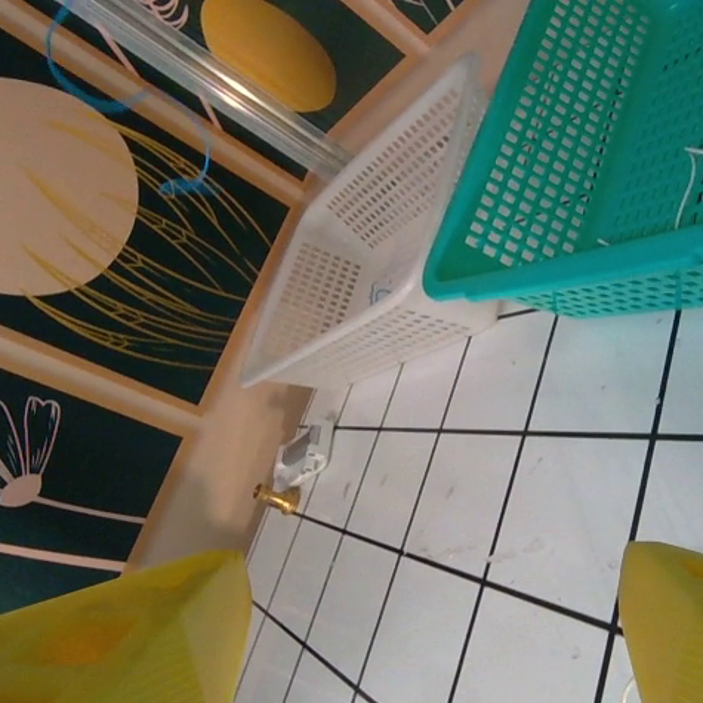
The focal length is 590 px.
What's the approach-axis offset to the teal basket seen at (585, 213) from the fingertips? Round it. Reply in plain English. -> 0.36 m ahead.
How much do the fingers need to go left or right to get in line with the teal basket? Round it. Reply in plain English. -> Maybe 0.12 m right.
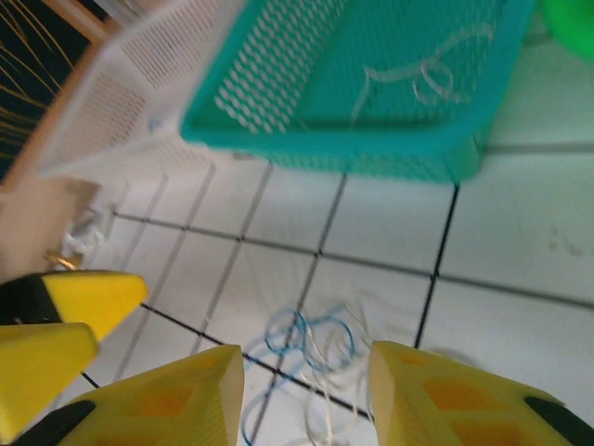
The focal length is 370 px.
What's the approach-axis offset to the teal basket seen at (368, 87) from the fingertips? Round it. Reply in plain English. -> 0.31 m ahead.
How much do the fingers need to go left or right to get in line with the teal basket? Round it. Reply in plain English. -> Maybe 0.07 m right.
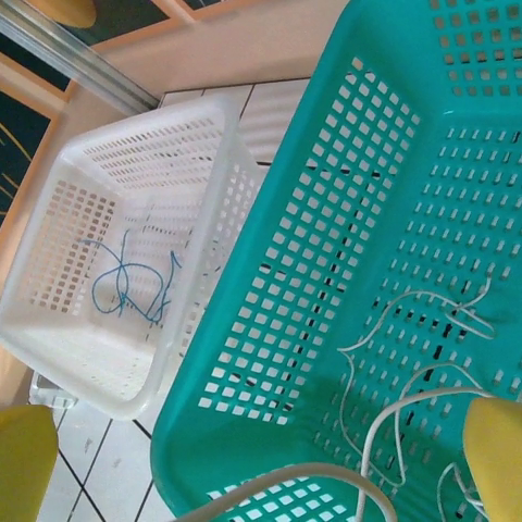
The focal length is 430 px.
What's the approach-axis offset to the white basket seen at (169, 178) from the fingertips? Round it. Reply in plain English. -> 0.43 m ahead.
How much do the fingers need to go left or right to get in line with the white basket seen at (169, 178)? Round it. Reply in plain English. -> Maybe 0.10 m left.
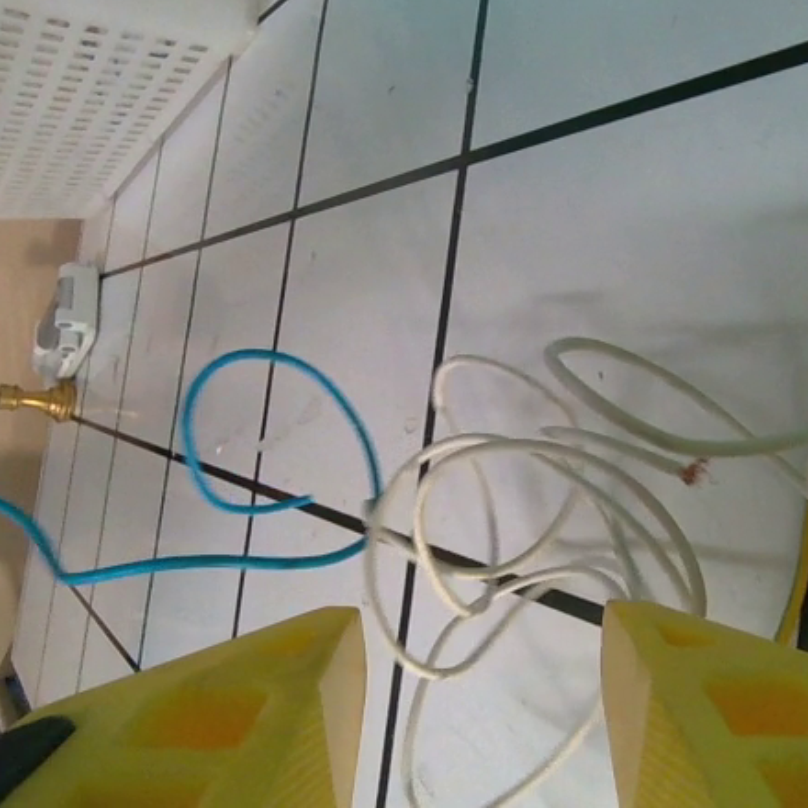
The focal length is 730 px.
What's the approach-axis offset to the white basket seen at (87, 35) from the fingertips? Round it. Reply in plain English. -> 0.25 m ahead.
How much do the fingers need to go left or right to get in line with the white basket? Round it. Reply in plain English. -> Maybe 0.15 m left.
